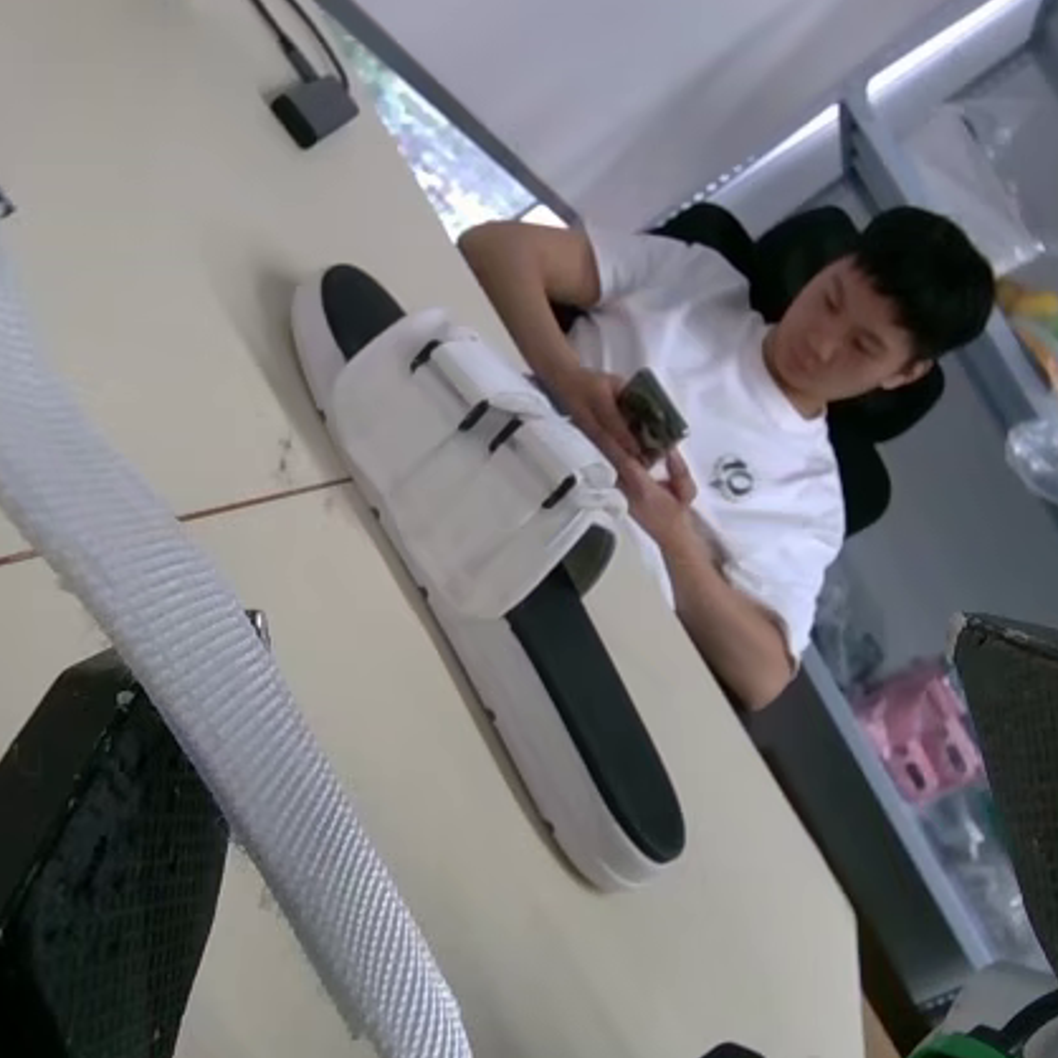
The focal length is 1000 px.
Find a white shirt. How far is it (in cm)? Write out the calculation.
Location: (674, 315)
Edges: (604, 233), (826, 562)
Span in pixels = √((826 − 604)² + (562 − 233)²) = 397 px
Actual span ≈ 48.4 cm
Distance from the camera = focal length × actual span / span in pixels = 1000 × 48.4 / 397 = 121.9 cm
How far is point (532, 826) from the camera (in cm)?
34.1
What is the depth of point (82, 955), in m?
0.063
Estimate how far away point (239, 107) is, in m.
0.446
